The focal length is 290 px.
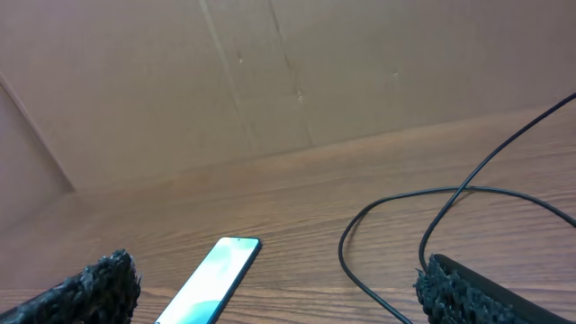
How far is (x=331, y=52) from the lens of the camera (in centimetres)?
55.7

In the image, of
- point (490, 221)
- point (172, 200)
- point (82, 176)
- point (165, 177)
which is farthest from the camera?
point (82, 176)

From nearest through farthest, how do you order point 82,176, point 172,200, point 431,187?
1. point 431,187
2. point 172,200
3. point 82,176

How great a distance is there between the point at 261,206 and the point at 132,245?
0.816 ft

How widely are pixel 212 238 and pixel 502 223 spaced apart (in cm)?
38.5

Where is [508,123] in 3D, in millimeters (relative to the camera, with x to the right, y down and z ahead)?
(370, -61, 479)

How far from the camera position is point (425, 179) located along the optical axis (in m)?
0.420

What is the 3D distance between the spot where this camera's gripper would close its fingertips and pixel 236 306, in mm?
273

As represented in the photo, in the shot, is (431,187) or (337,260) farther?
(431,187)

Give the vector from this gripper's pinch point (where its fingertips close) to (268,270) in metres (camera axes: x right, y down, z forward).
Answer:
(-0.021, 0.101, 0.267)

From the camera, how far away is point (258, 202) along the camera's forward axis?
0.515m

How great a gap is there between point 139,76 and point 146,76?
1.8 cm

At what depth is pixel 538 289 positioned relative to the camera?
0.794 ft

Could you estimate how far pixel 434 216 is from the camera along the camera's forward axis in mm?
352

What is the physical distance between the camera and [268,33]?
1.879 feet

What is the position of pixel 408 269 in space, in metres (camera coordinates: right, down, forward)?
(0.127, 0.112, 0.299)

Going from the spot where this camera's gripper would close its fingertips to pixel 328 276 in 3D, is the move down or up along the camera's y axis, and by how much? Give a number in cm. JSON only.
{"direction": "down", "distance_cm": 9.4}

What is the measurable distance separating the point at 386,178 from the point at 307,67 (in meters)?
0.273

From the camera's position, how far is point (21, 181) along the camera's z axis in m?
0.901

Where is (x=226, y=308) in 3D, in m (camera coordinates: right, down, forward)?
(-0.067, 0.168, 0.330)

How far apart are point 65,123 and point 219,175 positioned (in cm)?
51.8

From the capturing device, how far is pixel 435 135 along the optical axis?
0.525 metres

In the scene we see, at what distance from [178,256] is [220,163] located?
33.1 centimetres

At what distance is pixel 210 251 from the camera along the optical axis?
1.426 ft

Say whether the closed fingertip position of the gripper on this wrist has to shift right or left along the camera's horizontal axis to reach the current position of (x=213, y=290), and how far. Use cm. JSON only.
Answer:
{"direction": "left", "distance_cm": 8.6}

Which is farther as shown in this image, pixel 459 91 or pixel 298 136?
pixel 298 136

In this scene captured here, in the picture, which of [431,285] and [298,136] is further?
[298,136]
